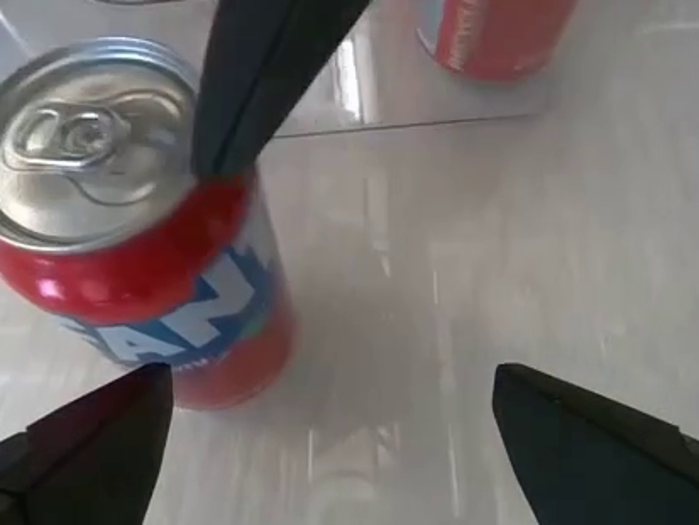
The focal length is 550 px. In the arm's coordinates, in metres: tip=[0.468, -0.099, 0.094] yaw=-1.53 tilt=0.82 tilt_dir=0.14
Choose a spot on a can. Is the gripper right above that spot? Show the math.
Can: at (127, 239)
Spot straight below the gripper: (351, 469)
Gap right in the picture ~ -0.037 m
Gap up in the picture ~ 0.023 m
Picture right, in the arm's axes = (cos(yaw), sin(yaw)) = (cos(-1.53), sin(-1.53)) = (0.041, -0.999)
Picture up, in the arm's axes = (-sin(yaw), cos(yaw)) = (0.999, 0.041)
Move = gap right * picture right + gap up * picture up = -0.037 * (0.041, -0.999) + 0.023 * (0.999, 0.041) = (0.021, 0.038) m
New position = tip + move = (0.468, -0.099) + (0.021, 0.038) = (0.489, -0.061) m
Distance to move = sqrt(0.021**2 + 0.038**2) = 0.043 m
Lined up (within 0.02 m)? 0.043 >= 0.02, so no
